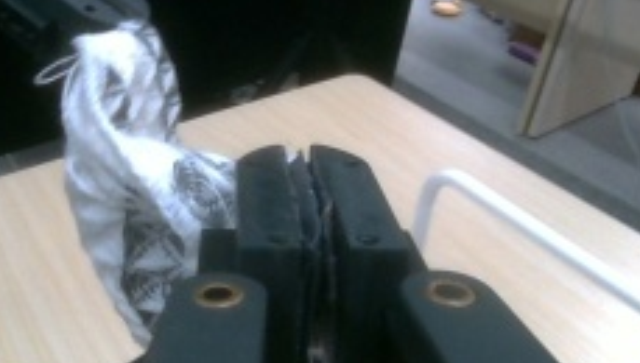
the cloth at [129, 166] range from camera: 3.8 in
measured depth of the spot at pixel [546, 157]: 71.1 in
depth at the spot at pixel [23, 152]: 55.2 in
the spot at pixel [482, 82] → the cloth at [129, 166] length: 84.6 in
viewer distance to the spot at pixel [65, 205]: 20.7 in
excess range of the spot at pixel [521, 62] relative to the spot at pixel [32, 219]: 70.1 in
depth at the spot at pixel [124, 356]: 16.2 in
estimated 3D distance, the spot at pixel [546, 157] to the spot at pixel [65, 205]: 60.8 in
